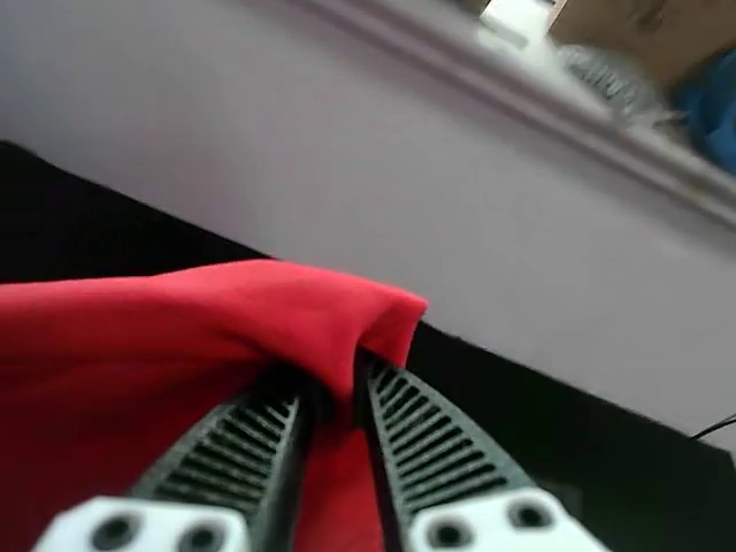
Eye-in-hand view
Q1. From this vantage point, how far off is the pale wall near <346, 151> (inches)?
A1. 16.8 in

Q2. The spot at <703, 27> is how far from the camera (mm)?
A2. 349 mm

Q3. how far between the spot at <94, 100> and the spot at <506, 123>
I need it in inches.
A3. 13.0 in

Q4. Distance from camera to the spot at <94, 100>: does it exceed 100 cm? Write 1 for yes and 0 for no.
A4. 0

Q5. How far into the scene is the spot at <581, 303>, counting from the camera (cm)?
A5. 50.9 cm

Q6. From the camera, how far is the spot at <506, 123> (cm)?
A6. 38.9 cm

